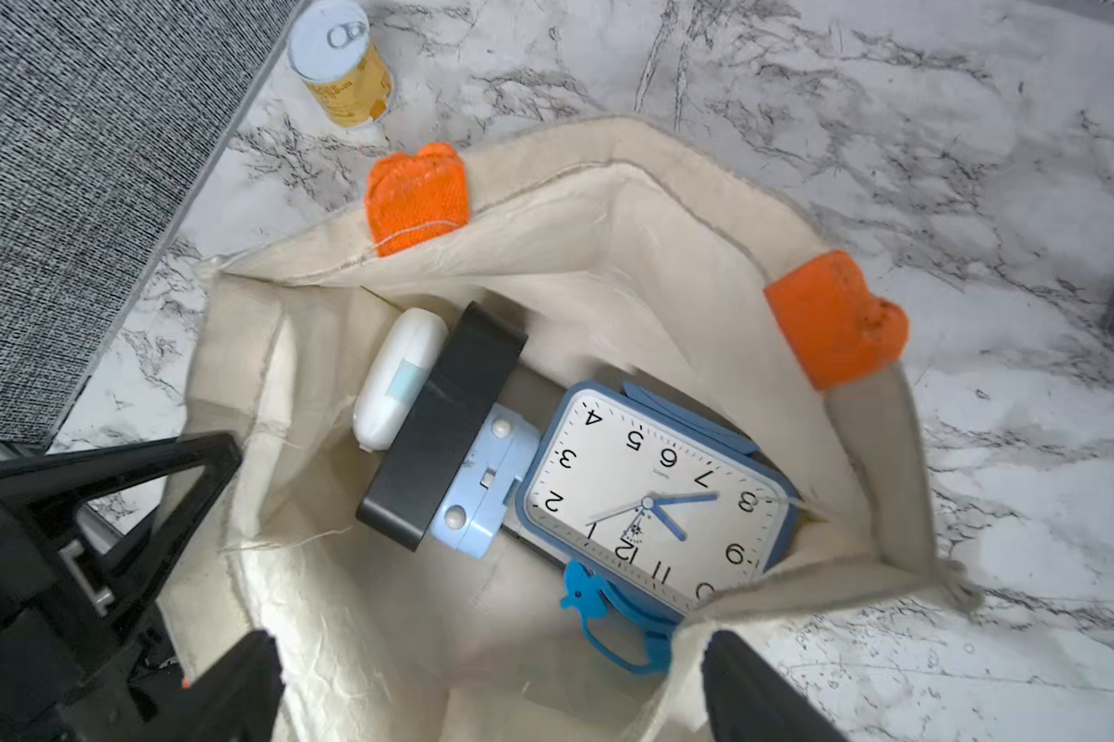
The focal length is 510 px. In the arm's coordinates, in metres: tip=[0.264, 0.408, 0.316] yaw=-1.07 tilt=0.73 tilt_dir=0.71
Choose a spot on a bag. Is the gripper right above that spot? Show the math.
Bag: pixel (578, 241)
Where the gripper would land: (566, 564)
Offset right in the picture ≈ 0.015 m
Offset up in the picture ≈ 0.132 m
Picture right, in the arm's axes = (cos(yaw), sin(yaw)) = (cos(-1.07), sin(-1.07)) = (0.480, -0.877)
Picture up, in the arm's axes = (-sin(yaw), cos(yaw)) = (0.877, 0.480)
Move = offset right × picture right + offset up × picture up = 0.015 × (0.480, -0.877) + 0.132 × (0.877, 0.480) = (0.123, 0.050) m
Goal = tip + move = (0.264, 0.408) + (0.123, 0.050) = (0.387, 0.458) m
Length of the move = √(0.123² + 0.050²) = 0.133 m
Lined up (within 0.02 m)? 0.133 ≥ 0.02, so no
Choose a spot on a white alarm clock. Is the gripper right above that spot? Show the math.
White alarm clock: pixel (645, 489)
Where the gripper would land: (566, 564)
Offset right in the picture ≈ 0.047 m
Offset up in the picture ≈ 0.040 m
Picture right, in the arm's axes = (cos(yaw), sin(yaw)) = (cos(-1.07), sin(-1.07)) = (0.480, -0.877)
Picture up, in the arm's axes = (-sin(yaw), cos(yaw)) = (0.877, 0.480)
Move = offset right × picture right + offset up × picture up = 0.047 × (0.480, -0.877) + 0.040 × (0.877, 0.480) = (0.058, -0.022) m
Goal = tip + move = (0.264, 0.408) + (0.058, -0.022) = (0.322, 0.386) m
Length of the move = √(0.058² + (-0.022)²) = 0.062 m
Lined up (within 0.02 m)? 0.062 ≥ 0.02, so no
